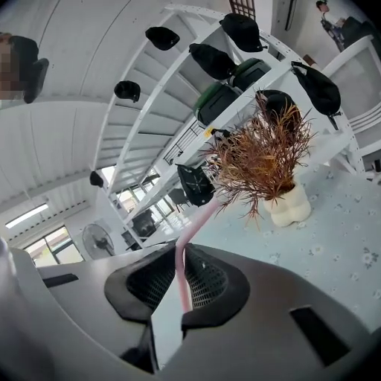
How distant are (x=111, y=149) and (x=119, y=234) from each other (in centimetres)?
355.6

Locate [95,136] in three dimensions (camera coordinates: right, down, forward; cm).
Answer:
(-190.3, -111.3, 169.0)

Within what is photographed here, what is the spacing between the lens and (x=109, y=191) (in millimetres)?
1146

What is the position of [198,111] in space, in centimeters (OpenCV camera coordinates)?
(5.7, -47.6, 60.5)

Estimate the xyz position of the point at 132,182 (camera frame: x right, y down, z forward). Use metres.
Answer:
(-0.852, -0.116, 1.534)

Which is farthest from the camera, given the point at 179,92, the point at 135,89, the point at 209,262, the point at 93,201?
the point at 93,201

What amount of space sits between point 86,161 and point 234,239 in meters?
3.217

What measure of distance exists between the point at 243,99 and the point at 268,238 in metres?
0.524

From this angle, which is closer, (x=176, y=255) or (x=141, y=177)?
(x=176, y=255)

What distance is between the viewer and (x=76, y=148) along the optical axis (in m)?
1.511

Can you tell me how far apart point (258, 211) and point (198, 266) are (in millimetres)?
353

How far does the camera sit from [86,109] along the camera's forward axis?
111.5 centimetres

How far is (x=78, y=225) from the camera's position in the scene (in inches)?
104.32

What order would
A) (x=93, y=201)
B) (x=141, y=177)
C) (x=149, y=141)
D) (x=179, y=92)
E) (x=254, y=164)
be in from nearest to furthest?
1. (x=254, y=164)
2. (x=179, y=92)
3. (x=149, y=141)
4. (x=141, y=177)
5. (x=93, y=201)

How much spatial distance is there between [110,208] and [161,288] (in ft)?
15.755

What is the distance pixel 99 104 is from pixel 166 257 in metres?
2.142

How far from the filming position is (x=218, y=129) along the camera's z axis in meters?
0.476

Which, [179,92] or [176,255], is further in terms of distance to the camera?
[179,92]

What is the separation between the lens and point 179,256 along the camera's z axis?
9.9 centimetres

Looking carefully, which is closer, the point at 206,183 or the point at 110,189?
the point at 206,183

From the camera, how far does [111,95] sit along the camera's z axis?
48.17 inches

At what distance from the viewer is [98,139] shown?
1795mm

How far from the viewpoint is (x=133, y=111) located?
3.115 ft
